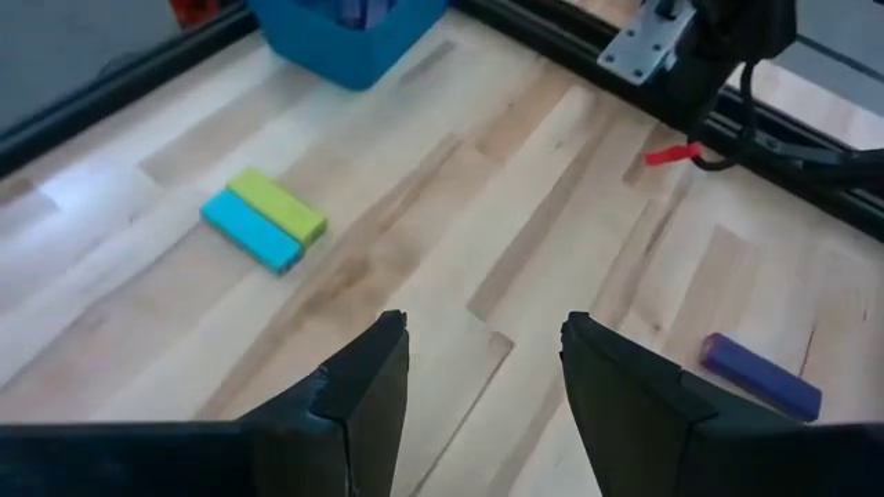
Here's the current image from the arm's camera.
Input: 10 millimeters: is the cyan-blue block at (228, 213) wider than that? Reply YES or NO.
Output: YES
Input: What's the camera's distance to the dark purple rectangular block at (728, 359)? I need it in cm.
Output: approx. 30.4 centimeters
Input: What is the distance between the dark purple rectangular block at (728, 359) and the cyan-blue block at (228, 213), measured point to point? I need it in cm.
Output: approx. 36.0 centimeters
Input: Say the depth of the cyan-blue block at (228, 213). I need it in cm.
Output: approx. 31.0 centimeters
